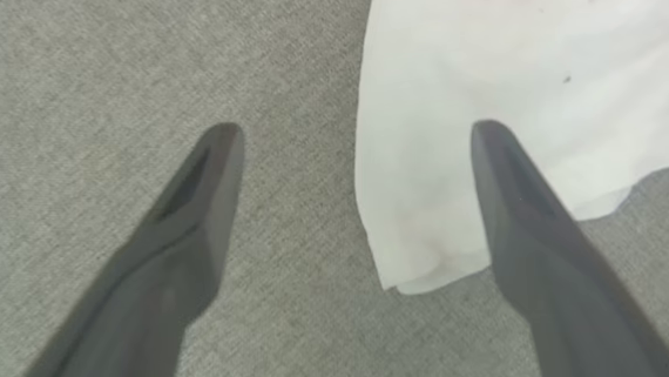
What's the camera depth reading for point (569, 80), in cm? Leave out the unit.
16.8

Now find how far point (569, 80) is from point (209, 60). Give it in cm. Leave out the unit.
11.7

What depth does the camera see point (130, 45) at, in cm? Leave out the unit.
19.4

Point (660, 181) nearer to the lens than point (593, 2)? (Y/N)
N

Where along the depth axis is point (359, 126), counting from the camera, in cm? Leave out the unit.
18.6

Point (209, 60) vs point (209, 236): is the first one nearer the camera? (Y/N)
N

